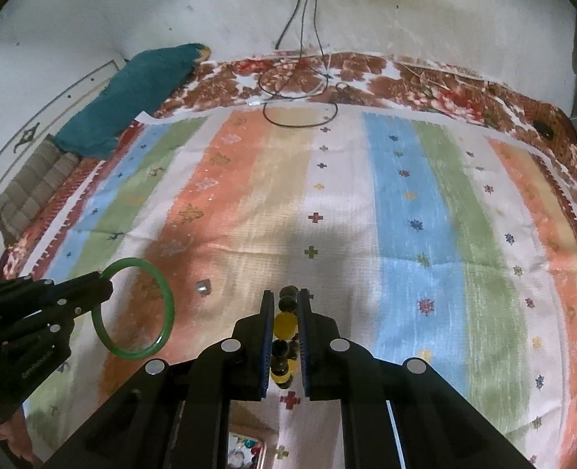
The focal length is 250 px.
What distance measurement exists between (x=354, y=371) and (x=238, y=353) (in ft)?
0.12

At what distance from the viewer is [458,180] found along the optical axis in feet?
1.17

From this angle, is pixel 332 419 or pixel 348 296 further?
pixel 348 296

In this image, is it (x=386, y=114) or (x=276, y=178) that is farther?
(x=386, y=114)

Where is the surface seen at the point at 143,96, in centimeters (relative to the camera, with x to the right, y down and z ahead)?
(-47.7, -45.9, 61.5)

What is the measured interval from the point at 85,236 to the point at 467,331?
63.0cm

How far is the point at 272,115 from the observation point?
52.0cm

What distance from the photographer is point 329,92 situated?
1.920 ft

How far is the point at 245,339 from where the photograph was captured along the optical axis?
0.267ft

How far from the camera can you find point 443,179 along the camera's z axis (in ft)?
1.18

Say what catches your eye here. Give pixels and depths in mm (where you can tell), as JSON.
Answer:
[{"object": "black-and-yellow beaded bracelet", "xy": [284, 325]}, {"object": "striped patterned cloth", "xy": [410, 226], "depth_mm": 306}]

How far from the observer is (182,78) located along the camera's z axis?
28.22 inches

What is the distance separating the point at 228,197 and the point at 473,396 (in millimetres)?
427

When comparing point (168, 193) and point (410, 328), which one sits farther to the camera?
point (168, 193)

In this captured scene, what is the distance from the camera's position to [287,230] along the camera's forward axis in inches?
12.75

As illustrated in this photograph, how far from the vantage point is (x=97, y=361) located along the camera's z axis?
0.703 ft

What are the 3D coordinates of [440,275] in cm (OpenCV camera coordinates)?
(18.5, 4.9, 25.7)

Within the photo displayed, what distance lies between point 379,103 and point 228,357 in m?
0.66
